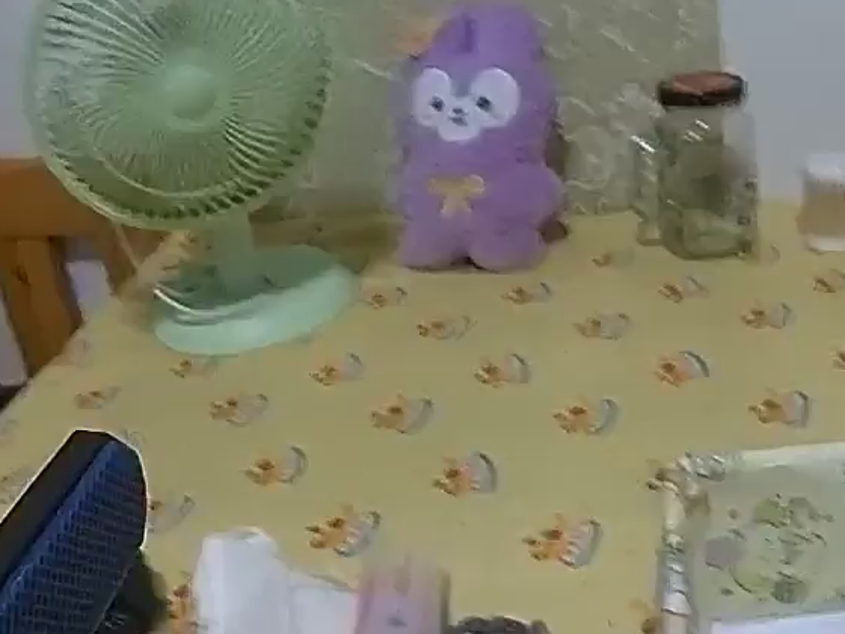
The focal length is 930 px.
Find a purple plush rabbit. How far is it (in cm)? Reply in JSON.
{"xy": [473, 103], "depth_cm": 77.2}
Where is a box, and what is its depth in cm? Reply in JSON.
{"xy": [767, 533], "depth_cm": 35.0}
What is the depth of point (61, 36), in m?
0.55
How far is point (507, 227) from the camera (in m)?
0.77
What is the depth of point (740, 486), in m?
0.35
